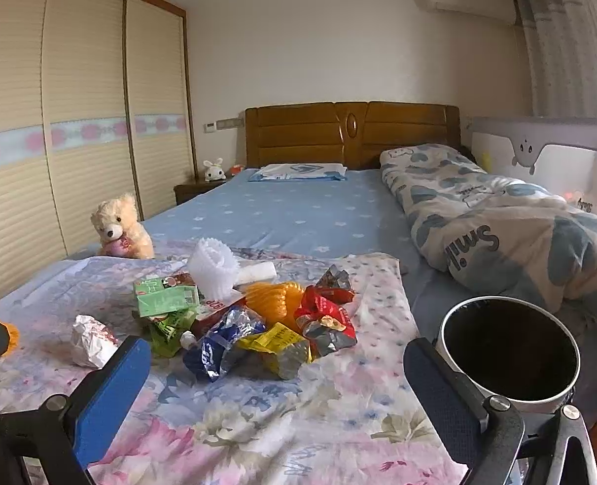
**Q: distance between the surface at (168, 152) and the surface at (271, 132)?**
91 cm

**Depth to the surface at (371, 50), please.**
209 cm

**Which is at a greater distance from the camera, the surface at (90, 146) or the surface at (332, 101)?**
the surface at (332, 101)

**Is the surface at (140, 156) out past 250 cm from the camera? (Y/N)**
N

